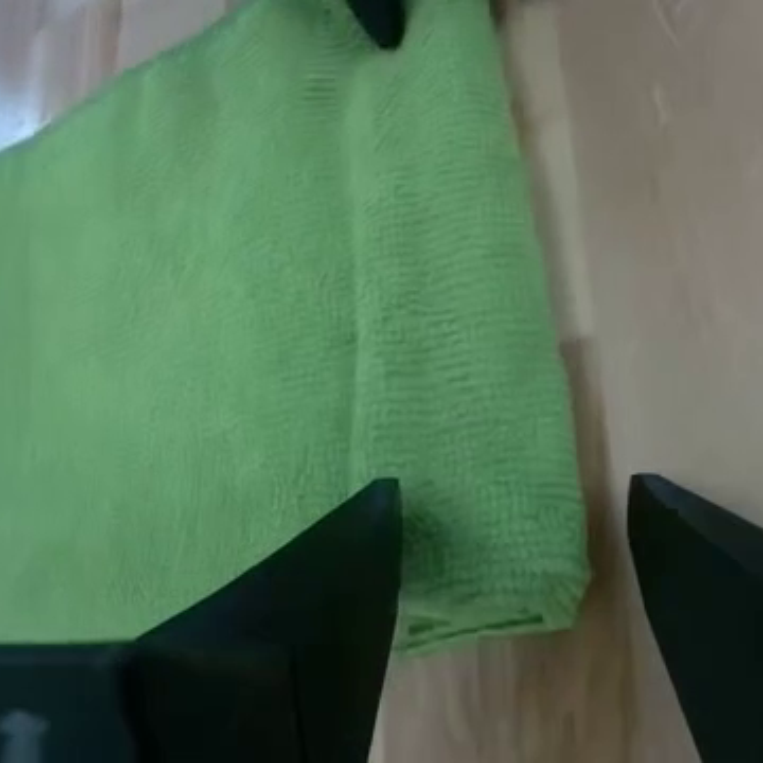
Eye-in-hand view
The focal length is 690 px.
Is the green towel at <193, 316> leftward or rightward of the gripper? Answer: left
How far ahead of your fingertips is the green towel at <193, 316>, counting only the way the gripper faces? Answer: 66 millimetres
